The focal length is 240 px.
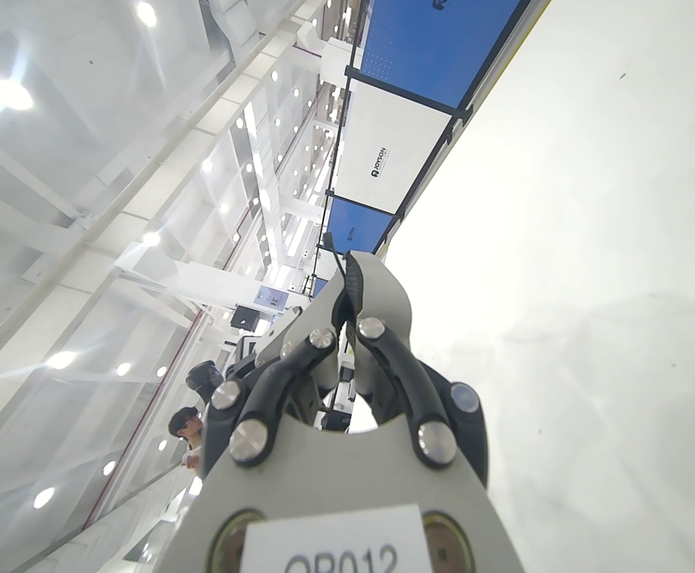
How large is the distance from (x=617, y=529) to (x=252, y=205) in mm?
5875

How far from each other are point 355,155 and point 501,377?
225.6 centimetres

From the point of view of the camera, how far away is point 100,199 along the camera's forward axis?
9.505 ft

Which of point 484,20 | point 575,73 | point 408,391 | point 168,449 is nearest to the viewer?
point 408,391

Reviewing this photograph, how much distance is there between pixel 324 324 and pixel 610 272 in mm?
165

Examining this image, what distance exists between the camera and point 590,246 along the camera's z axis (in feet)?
0.505

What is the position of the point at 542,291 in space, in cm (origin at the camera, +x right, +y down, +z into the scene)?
(13.4, 1.5, 17.8)

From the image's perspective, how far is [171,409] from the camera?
4.468m

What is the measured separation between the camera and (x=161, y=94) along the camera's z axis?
316.6cm

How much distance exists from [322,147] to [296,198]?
1.458 metres

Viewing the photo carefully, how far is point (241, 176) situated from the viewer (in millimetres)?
4577

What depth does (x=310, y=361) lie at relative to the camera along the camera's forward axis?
82 mm

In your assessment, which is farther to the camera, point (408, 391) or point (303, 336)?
point (303, 336)

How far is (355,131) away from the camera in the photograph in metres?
1.967

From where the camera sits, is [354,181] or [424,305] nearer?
[424,305]

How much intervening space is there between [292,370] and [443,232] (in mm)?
345

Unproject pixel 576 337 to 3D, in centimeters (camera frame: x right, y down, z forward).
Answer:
(13.1, 4.1, 14.6)

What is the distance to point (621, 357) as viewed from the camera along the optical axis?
123 millimetres

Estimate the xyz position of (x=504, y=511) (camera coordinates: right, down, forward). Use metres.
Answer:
(0.093, 0.157, 0.157)

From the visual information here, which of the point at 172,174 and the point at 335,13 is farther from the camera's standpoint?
the point at 335,13

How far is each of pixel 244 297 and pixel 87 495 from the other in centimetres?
389.6

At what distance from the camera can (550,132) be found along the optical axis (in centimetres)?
21.6

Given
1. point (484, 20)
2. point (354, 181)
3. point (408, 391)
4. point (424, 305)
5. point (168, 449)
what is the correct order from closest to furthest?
1. point (408, 391)
2. point (424, 305)
3. point (484, 20)
4. point (354, 181)
5. point (168, 449)
